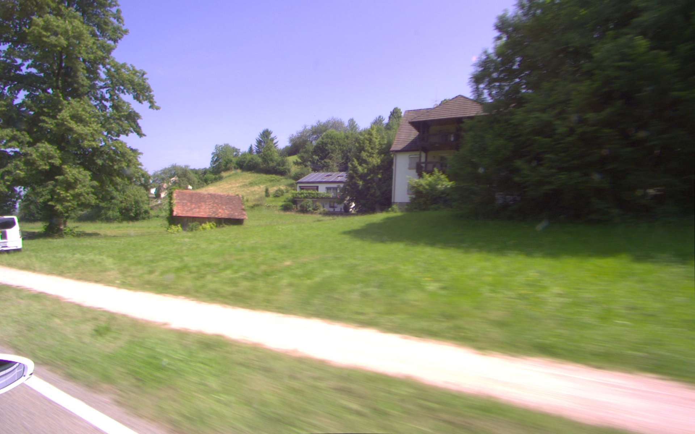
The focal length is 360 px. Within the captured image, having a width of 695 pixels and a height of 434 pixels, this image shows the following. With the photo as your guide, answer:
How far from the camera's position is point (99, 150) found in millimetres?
31435

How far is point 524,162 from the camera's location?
15658mm

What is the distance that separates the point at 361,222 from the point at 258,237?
8.37 metres

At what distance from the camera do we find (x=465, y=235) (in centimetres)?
1682

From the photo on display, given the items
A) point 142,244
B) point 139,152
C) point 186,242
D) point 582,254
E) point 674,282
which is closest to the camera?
point 674,282

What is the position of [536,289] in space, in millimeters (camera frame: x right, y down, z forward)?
(3726, 1252, 7019)

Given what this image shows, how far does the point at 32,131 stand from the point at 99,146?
21.2 ft

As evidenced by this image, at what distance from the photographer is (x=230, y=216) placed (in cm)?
3371

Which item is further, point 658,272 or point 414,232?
point 414,232

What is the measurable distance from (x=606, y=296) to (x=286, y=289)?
20.6 feet

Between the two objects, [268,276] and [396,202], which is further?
[396,202]

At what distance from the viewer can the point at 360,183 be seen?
4264 cm

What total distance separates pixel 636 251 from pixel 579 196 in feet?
24.7

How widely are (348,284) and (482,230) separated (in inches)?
417

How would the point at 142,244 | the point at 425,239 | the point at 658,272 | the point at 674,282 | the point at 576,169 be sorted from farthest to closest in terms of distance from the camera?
1. the point at 142,244
2. the point at 425,239
3. the point at 576,169
4. the point at 658,272
5. the point at 674,282

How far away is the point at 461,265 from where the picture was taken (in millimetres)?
10097

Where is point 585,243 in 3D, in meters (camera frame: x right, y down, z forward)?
(7.89, 0.64, 11.78)

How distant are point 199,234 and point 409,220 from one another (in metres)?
15.0

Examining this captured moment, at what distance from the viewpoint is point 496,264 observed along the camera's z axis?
9.88 metres

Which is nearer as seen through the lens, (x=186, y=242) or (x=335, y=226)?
(x=186, y=242)

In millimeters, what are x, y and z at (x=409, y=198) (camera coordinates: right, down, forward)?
(5925, -2342, 34198)

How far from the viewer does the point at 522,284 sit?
7.88m

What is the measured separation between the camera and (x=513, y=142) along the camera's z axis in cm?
1796
